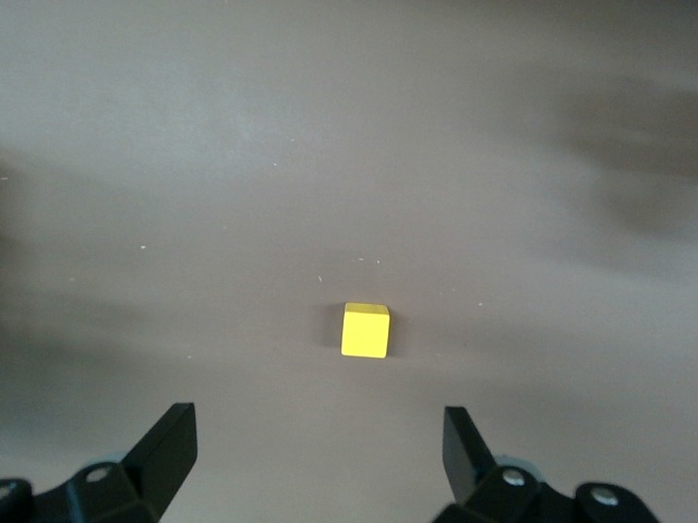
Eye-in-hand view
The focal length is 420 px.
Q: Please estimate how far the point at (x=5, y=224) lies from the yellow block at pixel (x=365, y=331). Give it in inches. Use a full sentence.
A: The Euclidean distance from the point at (x=5, y=224) to the yellow block at pixel (x=365, y=331) measures 18.1 in.
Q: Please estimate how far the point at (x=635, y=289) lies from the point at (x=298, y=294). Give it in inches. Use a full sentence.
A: The Euclidean distance from the point at (x=635, y=289) to the point at (x=298, y=294) measures 15.6 in.
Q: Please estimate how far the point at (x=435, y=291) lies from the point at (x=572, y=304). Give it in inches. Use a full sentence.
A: The Euclidean distance from the point at (x=435, y=291) to the point at (x=572, y=304) measures 6.3 in.
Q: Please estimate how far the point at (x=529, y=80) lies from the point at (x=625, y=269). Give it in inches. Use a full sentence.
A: The Euclidean distance from the point at (x=529, y=80) to the point at (x=625, y=269) measures 9.6 in.
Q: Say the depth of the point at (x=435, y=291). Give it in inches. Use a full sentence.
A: The point at (x=435, y=291) has a depth from the camera of 19.7 in.
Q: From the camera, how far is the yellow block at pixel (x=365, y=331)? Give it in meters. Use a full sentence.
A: The yellow block at pixel (x=365, y=331) appears at a camera distance of 0.462 m.
